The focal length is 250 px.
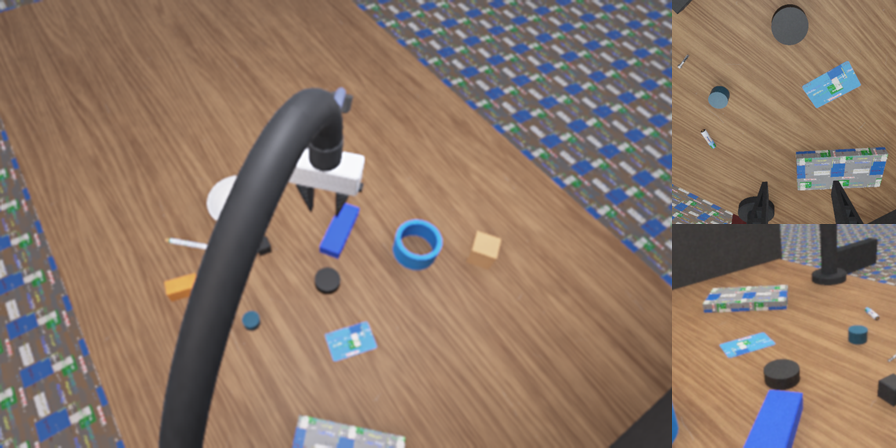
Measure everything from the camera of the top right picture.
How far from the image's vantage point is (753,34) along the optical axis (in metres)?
0.368

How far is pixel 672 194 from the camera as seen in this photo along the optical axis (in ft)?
5.129

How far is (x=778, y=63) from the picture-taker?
396 millimetres

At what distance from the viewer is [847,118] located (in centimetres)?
46.3

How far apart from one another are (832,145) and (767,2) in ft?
0.973

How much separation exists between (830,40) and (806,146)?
219 millimetres

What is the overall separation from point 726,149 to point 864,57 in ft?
1.021

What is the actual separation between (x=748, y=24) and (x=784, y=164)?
0.299 metres

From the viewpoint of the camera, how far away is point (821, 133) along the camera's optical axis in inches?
18.96

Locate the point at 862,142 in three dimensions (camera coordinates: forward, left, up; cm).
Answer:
(49.8, -15.6, -6.1)

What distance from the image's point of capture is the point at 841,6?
1.150ft

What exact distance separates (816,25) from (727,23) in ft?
0.428

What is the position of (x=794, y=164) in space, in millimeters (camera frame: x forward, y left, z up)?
(531, -22, -114)

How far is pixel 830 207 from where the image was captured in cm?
62.2

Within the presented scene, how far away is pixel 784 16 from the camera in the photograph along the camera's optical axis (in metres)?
0.336

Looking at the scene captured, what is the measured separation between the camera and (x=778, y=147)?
501 mm

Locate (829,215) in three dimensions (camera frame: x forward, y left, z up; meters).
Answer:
(0.640, -0.118, -0.267)
